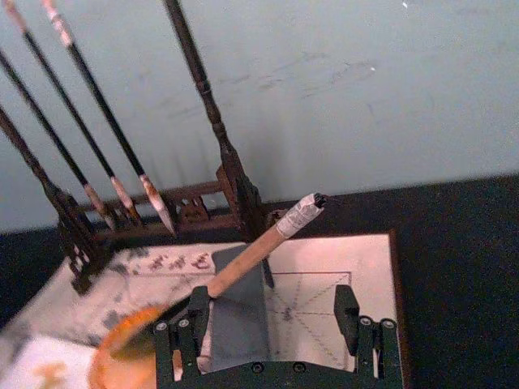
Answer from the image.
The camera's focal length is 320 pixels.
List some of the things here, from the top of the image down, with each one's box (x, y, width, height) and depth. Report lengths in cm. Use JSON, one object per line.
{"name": "dark wooden brush stand", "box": [0, 0, 266, 294], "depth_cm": 43.8}
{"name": "wooden brush", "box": [109, 194, 216, 166], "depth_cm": 20.3}
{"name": "calligraphy practice mat", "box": [0, 235, 396, 140], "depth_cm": 28.6}
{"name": "orange bowl", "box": [88, 306, 79, 83], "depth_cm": 29.2}
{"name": "white paper sheet", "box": [0, 336, 95, 53], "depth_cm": 33.3}

